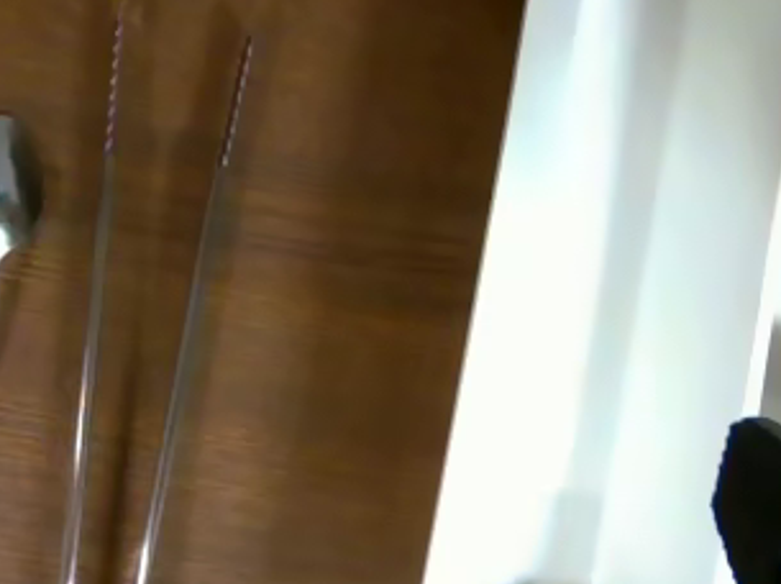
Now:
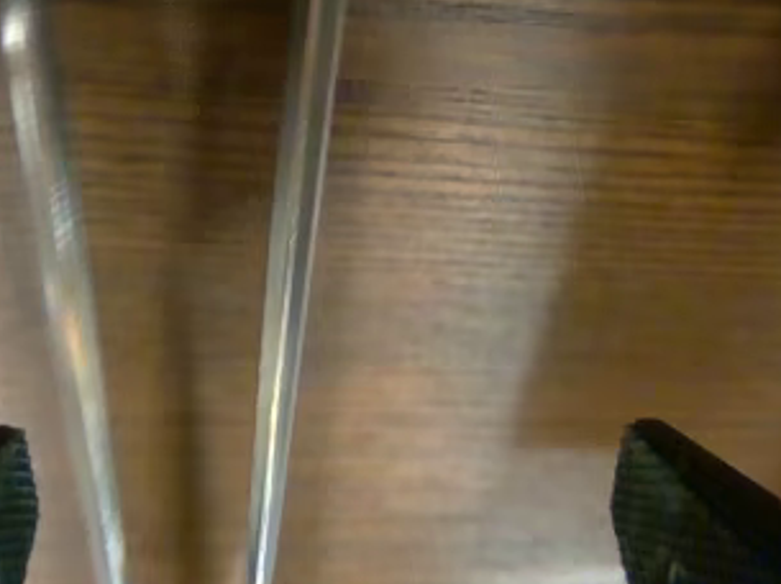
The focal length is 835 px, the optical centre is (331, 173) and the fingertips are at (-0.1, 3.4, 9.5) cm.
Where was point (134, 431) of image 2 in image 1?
[99, 446]
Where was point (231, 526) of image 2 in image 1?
[137, 522]
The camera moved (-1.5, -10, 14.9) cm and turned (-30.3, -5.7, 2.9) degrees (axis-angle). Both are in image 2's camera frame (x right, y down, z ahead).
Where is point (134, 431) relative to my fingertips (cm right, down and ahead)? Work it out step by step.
In image 1: (99, 446)
Lens distortion: small
With the camera's turn undone = (99, 446) rotated by (30.3, 5.7, -2.9) degrees = (196, 0)
Shift in y = 0 - 431 = -431 px
Pixels from centre = 0 - 173 = -173 px
Depth = (focal length * move down - pixels from centre * move ahead) / shift = (835 * (-10) - (-173) * 14.9) / (-431) = (-8350 - (-2577.7)) / (-431) = -5772.3 / (-431) = 13.4 cm
Right of the camera = (x - centre x) * depth / focal length = (134 - 331) * 13.4 / 835 = -3.2 cm
Down from the camera = (y - centre y) * depth / focal length = (431 - 173) * 13.4 / 835 = 4.1 cm
From the fingertips = (right, down, depth) - fingertips = (-3.2, 4.1, 13.4) - (-0.1, 3.4, 9.5) = (-3.1, 0.7, 3.9) cm
Between the fingers? no
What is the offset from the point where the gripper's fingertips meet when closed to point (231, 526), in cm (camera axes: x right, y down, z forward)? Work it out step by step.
In image 1: (137, 522)
Lens distortion: small
With the camera's turn undone = (137, 522) rotated by (30.3, 5.7, -2.9) degrees = (241, 66)
Shift in y = 66 - 526 = -460 px
Pixels from centre = 66 - 173 = -107 px
Depth = (focal length * move down - pixels from centre * move ahead) / shift = (835 * (-10) - (-107) * 14.9) / (-460) = (-8350 - (-1594.3)) / (-460) = -6755.7 / (-460) = 14.7 cm
Right of the camera = (x - centre x) * depth / focal length = (231 - 331) * 14.7 / 835 = -1.8 cm
Down from the camera = (y - centre y) * depth / focal length = (526 - 173) * 14.7 / 835 = 6.2 cm
From the fingertips = (right, down, depth) - fingertips = (-1.8, 6.2, 14.7) - (-0.1, 3.4, 9.5) = (-1.7, 2.8, 5.2) cm
Between the fingers? no
